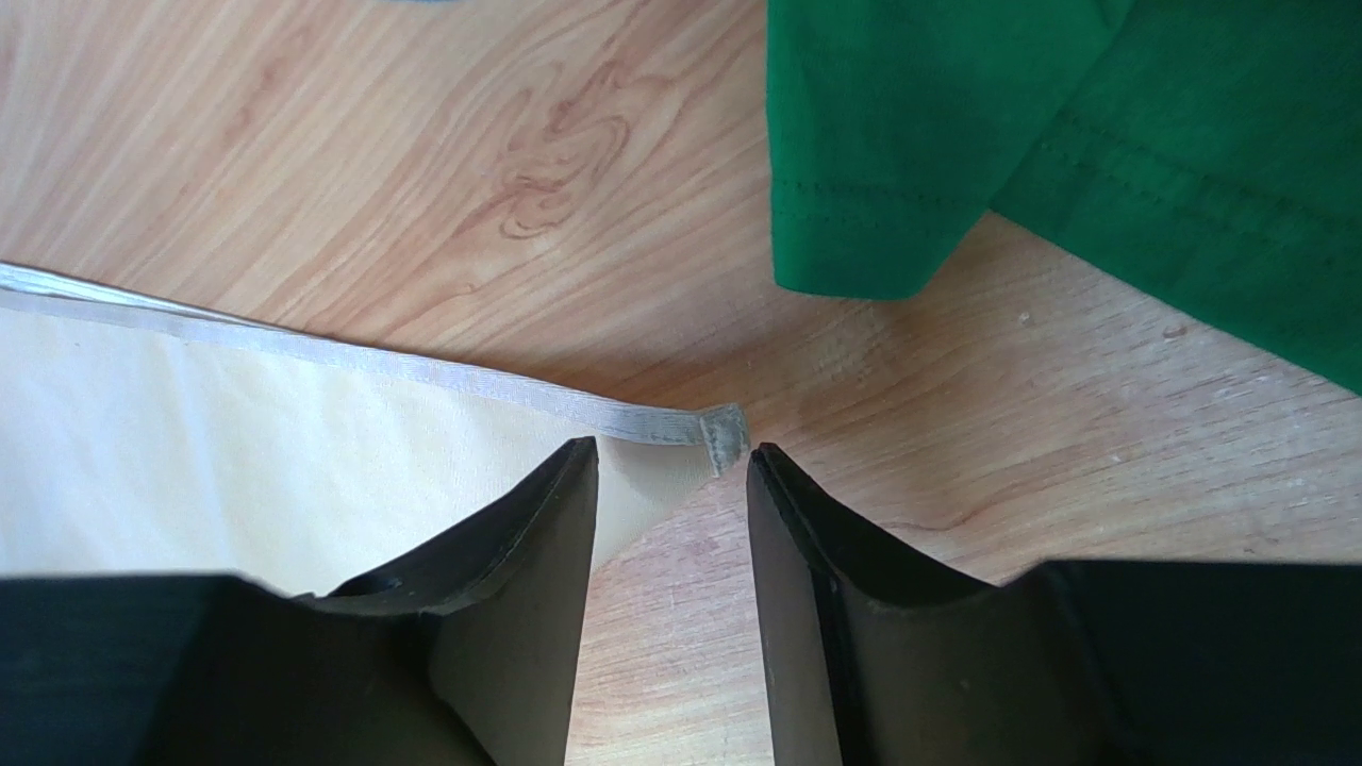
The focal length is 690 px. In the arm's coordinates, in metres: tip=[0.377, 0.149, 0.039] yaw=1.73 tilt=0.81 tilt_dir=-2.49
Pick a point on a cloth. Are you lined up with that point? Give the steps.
Cloth: pixel (1132, 120)
Spot straight below the gripper: (703, 439)
Error right in the picture ~ 0.080 m
Error up in the picture ~ 0.066 m
Picture right, in the arm's axes = (cos(yaw), sin(yaw)) = (cos(1.73), sin(1.73)) = (-0.159, 0.987)
Picture up, in the arm's axes = (-sin(yaw), cos(yaw)) = (-0.987, -0.159)
Move = error right * picture right + error up * picture up = 0.080 * (-0.159, 0.987) + 0.066 * (-0.987, -0.159) = (-0.078, 0.068) m
Goal = tip + move = (0.377, 0.149) + (-0.078, 0.068) = (0.299, 0.217) m
Length of the move = sqrt((-0.078)**2 + 0.068**2) = 0.103 m
Lined up (within 0.02 m)? 0.103 >= 0.02, so no
